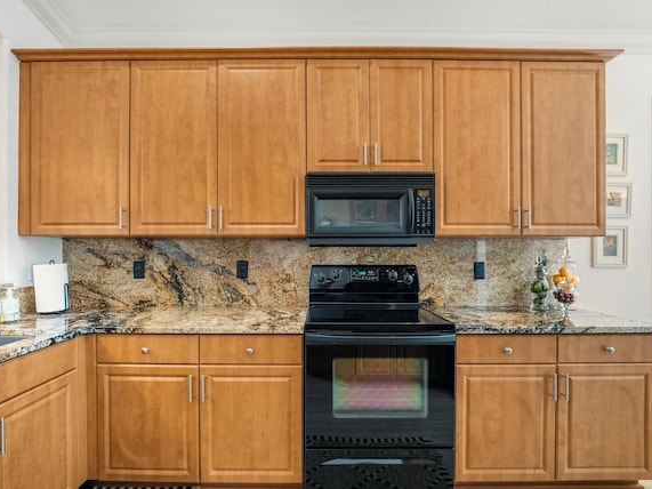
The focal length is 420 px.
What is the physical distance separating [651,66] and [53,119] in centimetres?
380

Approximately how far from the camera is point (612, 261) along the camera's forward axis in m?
2.87

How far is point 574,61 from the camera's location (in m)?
2.39

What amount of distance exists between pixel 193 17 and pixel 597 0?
96.9 inches

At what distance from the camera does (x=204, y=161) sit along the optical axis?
2313 mm

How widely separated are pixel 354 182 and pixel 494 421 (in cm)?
139

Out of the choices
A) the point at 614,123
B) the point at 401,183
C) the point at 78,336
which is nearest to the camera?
the point at 78,336

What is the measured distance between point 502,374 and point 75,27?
328cm

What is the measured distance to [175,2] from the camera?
249 cm

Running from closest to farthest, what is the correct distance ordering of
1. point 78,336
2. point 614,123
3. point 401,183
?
1. point 78,336
2. point 401,183
3. point 614,123

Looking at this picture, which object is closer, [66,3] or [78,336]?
[78,336]

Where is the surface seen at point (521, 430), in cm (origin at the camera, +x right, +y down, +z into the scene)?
(95, 90, 205)

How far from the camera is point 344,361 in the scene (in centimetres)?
199

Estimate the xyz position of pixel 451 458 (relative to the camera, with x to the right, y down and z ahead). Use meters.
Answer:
(0.60, 1.02, 2.01)

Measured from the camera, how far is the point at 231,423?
201 cm

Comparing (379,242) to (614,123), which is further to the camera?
(614,123)

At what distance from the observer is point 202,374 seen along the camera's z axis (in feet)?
6.58

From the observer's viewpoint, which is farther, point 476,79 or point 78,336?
point 476,79

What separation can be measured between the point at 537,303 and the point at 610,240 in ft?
2.61

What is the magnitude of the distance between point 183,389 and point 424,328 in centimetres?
120

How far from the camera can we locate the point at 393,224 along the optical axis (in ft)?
7.61

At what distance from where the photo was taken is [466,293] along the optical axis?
2.69 metres

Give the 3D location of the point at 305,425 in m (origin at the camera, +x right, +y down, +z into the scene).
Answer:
(-0.10, 0.86, 2.00)
